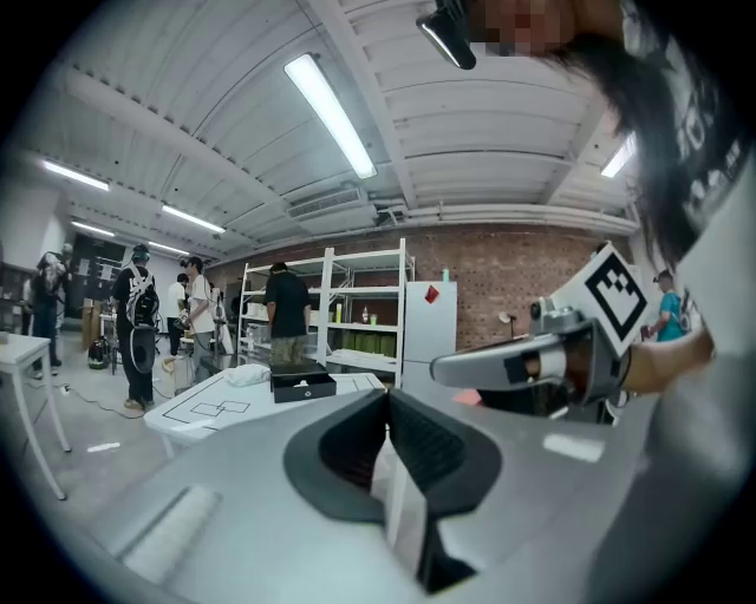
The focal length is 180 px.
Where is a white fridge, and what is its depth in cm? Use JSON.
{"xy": [431, 301], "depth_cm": 179.0}
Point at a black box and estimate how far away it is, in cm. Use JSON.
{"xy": [287, 378], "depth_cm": 64.6}
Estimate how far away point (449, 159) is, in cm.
165.8
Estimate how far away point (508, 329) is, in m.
2.02
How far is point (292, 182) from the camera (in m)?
2.06
